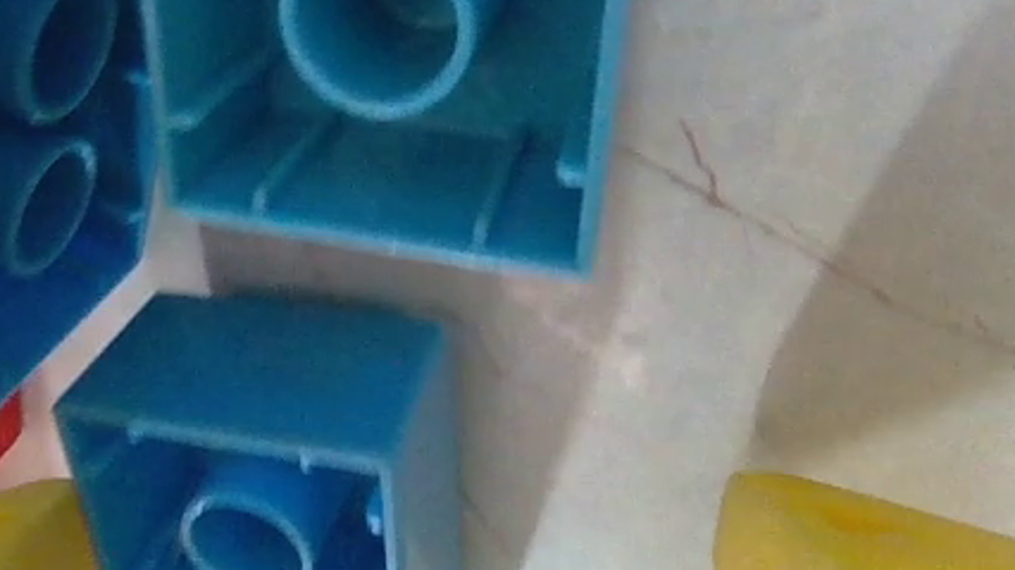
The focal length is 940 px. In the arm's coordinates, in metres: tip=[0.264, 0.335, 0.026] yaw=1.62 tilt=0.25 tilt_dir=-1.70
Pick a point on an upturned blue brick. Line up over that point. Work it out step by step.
Upturned blue brick: at (284, 528)
Where the gripper would land: (406, 526)
Offset right in the picture ≈ -0.009 m
Offset up in the picture ≈ 0.007 m
Picture right, in the arm's axes = (cos(yaw), sin(yaw)) = (cos(1.62), sin(1.62)) = (-0.049, 0.999)
Picture up, in the arm's axes = (-sin(yaw), cos(yaw)) = (-0.999, -0.049)
Move = offset right * picture right + offset up * picture up = -0.009 * (-0.049, 0.999) + 0.007 * (-0.999, -0.049) = (-0.007, -0.009) m
Target = tip + move = (0.264, 0.335) + (-0.007, -0.009) = (0.257, 0.326) m
Length of the move = sqrt((-0.007)^2 + (-0.009)^2) = 0.011 m
Already lined up (within 0.02 m)? 0.011 < 0.02, so yes
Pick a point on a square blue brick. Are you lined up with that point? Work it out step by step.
Square blue brick: at (391, 15)
Where the gripper would land: (406, 526)
Offset right in the picture ≈ -0.002 m
Offset up in the picture ≈ 0.050 m
Picture right, in the arm's axes = (cos(yaw), sin(yaw)) = (cos(1.62), sin(1.62)) = (-0.049, 0.999)
Picture up, in the arm's axes = (-sin(yaw), cos(yaw)) = (-0.999, -0.049)
Move = offset right * picture right + offset up * picture up = -0.002 * (-0.049, 0.999) + 0.050 * (-0.999, -0.049) = (-0.050, -0.004) m
Target = tip + move = (0.264, 0.335) + (-0.050, -0.004) = (0.214, 0.331) m
Length of the move = sqrt((-0.050)^2 + (-0.004)^2) = 0.050 m
Lined up (within 0.02 m)? 0.050 >= 0.02, so no
